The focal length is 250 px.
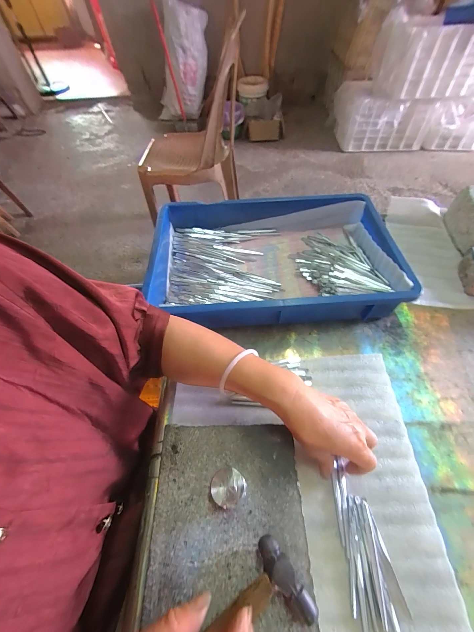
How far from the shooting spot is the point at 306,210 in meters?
0.561

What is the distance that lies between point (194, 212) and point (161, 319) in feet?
1.124

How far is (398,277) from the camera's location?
414 millimetres

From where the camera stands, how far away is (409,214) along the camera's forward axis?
60.0 cm

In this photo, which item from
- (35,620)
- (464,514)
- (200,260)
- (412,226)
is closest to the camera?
(35,620)

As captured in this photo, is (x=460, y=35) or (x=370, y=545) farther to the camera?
(x=460, y=35)

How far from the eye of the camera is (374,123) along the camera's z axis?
1.887m

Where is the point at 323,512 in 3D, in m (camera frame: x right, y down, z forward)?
(0.102, 0.232, 0.273)

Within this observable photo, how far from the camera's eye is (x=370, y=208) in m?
0.520

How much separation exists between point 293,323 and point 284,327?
18mm

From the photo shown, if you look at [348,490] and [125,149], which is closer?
[348,490]

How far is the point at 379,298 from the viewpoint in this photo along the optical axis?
1.235 feet

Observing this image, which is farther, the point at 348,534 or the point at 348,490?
the point at 348,490

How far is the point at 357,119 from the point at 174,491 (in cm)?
243.4

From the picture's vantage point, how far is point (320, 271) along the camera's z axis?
0.483 m

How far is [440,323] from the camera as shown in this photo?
0.431 meters

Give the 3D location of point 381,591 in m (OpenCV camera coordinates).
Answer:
(0.148, 0.282, 0.227)

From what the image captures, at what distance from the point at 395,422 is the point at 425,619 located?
0.631 feet

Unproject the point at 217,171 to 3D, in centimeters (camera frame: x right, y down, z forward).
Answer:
(-7.7, -59.1, 112.6)

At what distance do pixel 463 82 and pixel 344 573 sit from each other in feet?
8.697

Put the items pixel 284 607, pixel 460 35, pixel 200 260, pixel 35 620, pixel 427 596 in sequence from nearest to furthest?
pixel 35 620 < pixel 284 607 < pixel 427 596 < pixel 200 260 < pixel 460 35

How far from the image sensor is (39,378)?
221mm

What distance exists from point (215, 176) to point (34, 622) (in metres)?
1.242
